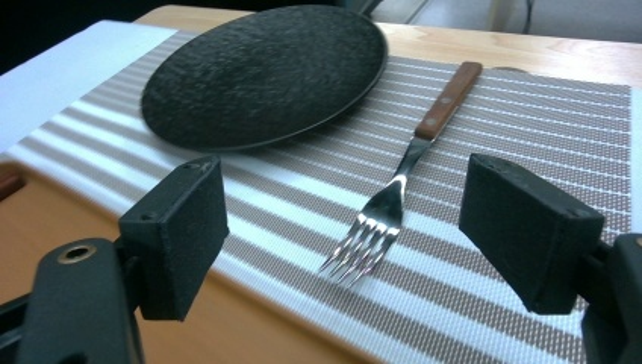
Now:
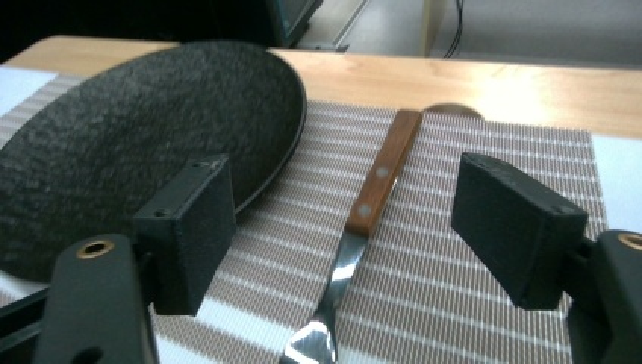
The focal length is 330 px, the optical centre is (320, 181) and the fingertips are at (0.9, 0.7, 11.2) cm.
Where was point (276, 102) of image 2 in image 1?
[362, 51]
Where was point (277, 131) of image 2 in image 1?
[363, 70]
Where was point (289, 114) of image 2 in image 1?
[374, 58]
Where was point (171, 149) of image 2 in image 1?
[276, 81]
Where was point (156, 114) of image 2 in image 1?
[263, 58]
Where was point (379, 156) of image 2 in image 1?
[444, 91]
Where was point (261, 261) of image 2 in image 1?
[343, 156]
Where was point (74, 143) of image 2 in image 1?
[202, 74]
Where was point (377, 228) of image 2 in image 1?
[437, 141]
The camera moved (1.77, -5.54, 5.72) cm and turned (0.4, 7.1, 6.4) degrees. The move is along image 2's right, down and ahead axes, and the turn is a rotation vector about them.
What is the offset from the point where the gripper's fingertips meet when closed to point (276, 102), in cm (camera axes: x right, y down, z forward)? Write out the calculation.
Same point in image 1: (362, 51)
Lens distortion: small
Corrected for the turn = (362, 51) rotated by (-0.4, -7.1, -6.4) degrees = (306, 53)
Shift in y = 53 - 102 = -49 px
Pixels from centre = 53 - 181 = -128 px
Depth = (focal length · move down - pixels from centre · move ahead) / shift = (330 · (-5.54) - (-128) · 5.72) / (-49) = (-1828.2 - (-732.16)) / (-49) = -1096.04 / (-49) = 22.4 cm
Right of the camera = (x - centre x) · depth / focal length = (276 - 320) · 22.4 / 330 = -3.0 cm
Down from the camera = (y - centre y) · depth / focal length = (102 - 181) · 22.4 / 330 = -5.4 cm
From the fingertips = (right, down, depth) - fingertips = (-3.0, -5.4, 22.4) - (0.9, 0.7, 11.2) = (-3.9, -6.1, 11.2) cm
Between the fingers? no
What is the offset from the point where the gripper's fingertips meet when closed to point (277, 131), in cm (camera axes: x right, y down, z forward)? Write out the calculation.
Same point in image 1: (363, 70)
Lens distortion: small
Corrected for the turn = (363, 70) rotated by (-0.4, -7.1, -6.4) degrees = (310, 71)
Shift in y = 71 - 131 = -60 px
Pixels from centre = 71 - 181 = -110 px
Depth = (focal length · move down - pixels from centre · move ahead) / shift = (330 · (-5.54) - (-110) · 5.72) / (-60) = (-1828.2 - (-629.2)) / (-60) = -1199 / (-60) = 20.0 cm
Right of the camera = (x - centre x) · depth / focal length = (277 - 320) · 20.0 / 330 = -2.6 cm
Down from the camera = (y - centre y) · depth / focal length = (131 - 181) · 20.0 / 330 = -3.0 cm
From the fingertips = (right, down, depth) - fingertips = (-2.6, -3.0, 20.0) - (0.9, 0.7, 11.2) = (-3.5, -3.7, 8.8) cm
Between the fingers? no
